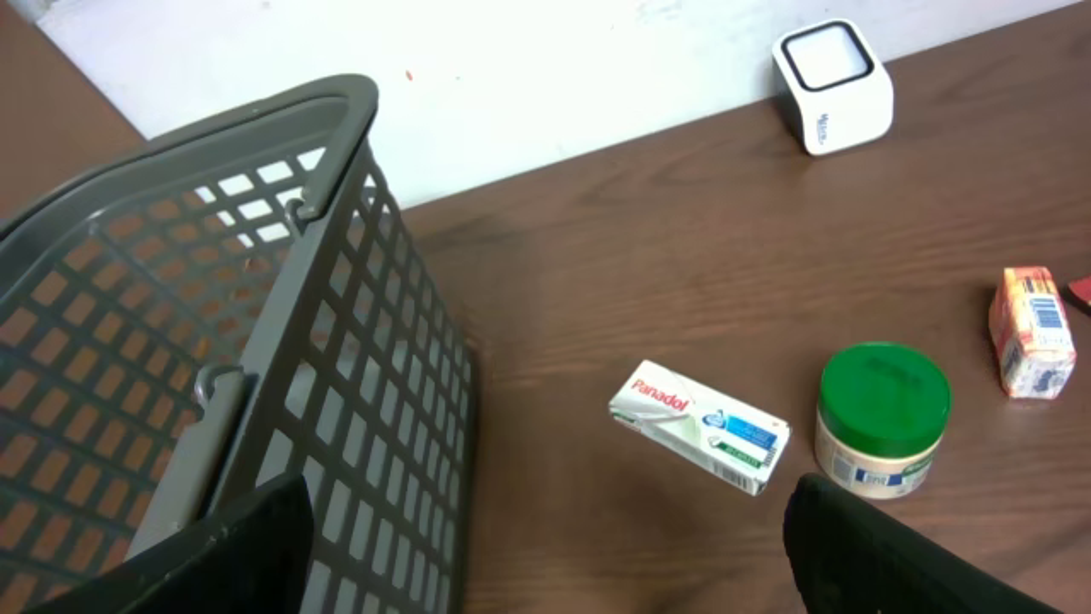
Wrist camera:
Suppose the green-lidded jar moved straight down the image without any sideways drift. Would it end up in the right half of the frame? Yes
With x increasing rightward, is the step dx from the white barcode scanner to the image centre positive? No
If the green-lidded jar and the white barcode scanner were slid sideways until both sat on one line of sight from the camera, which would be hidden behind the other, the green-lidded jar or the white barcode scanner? The white barcode scanner
